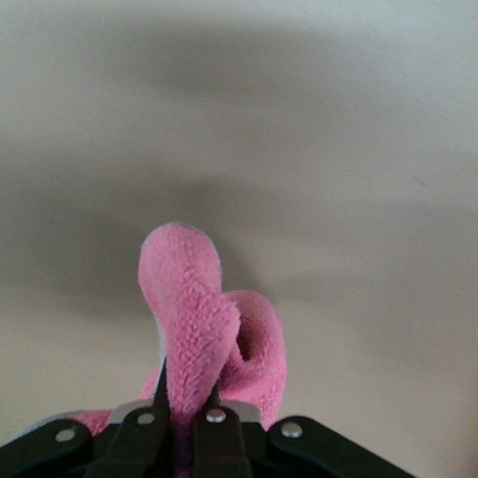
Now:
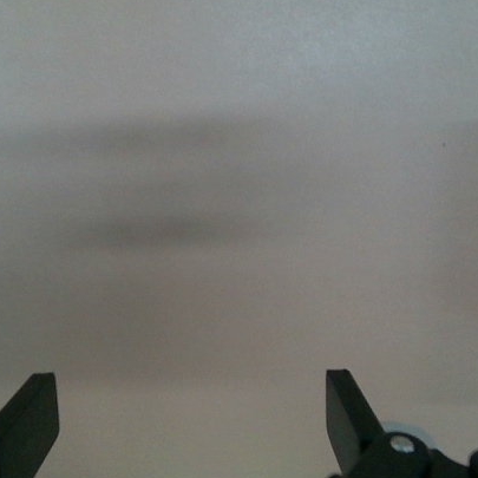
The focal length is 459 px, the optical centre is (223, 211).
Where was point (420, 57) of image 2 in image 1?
[407, 24]
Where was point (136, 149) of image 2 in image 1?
out of view
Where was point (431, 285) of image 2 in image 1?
[346, 369]
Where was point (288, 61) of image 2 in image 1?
out of view
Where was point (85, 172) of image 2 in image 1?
out of view
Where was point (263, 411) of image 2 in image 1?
hidden
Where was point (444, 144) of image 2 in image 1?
[412, 178]
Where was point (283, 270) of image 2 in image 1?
[141, 302]
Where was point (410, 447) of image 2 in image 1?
on the gripper
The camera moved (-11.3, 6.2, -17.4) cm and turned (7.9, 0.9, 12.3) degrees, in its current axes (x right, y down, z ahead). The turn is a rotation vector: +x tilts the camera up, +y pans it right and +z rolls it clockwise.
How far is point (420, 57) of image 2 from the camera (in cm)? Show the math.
Same point in image 1: (407, 24)
Lens distortion: small
With the camera's turn undone = (407, 24) rotated by (-7.9, -0.9, -12.3) degrees = (355, 63)
Parallax in x = 355 - 420 = -65 px
Pixels from centre = 355 - 223 = 132 px
Depth = (focal length * move right - pixels from centre * move ahead) / parallax = (459 * (-11.3) - 132 * (-17.4)) / (-65) = (-5186.7 - (-2296.8)) / (-65) = -2889.9 / (-65) = 44.5 cm
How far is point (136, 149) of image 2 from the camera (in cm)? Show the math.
Same point in image 1: out of view, so can't triangulate
Estimated depth ≈ 48.1 cm
